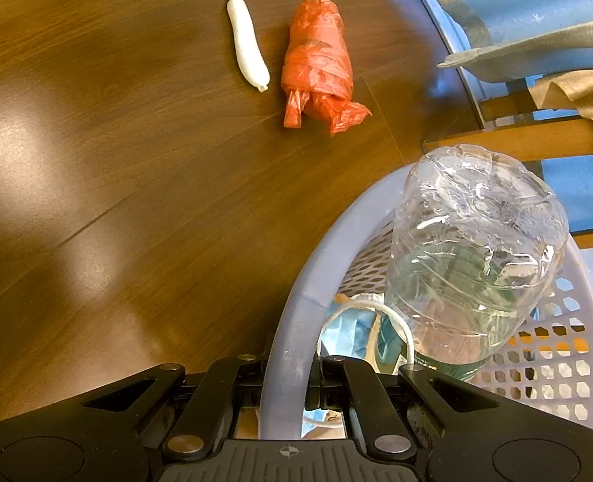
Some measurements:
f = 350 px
Can you tell how far the point at (115,67) is from the camera?
(A) 10.2 cm
(B) 22.0 cm
=> B
Please report the distance between the lens and the point at (78,329).
(A) 50.1 cm
(B) 19.7 cm
(C) 12.3 cm
(D) 31.4 cm
=> B
Along the viewing direction, how far away is the point at (539,155)?
(A) 68.7 cm
(B) 20.9 cm
(C) 37.9 cm
=> C
Can you tell me which is farther away, the point at (344,140) or the point at (162,202)?
(A) the point at (162,202)
(B) the point at (344,140)
=> B
How far away does the point at (159,198) sit from the point where this was shot?
(A) 87.7 cm
(B) 24.2 cm
(C) 37.2 cm
(D) 57.1 cm
=> B
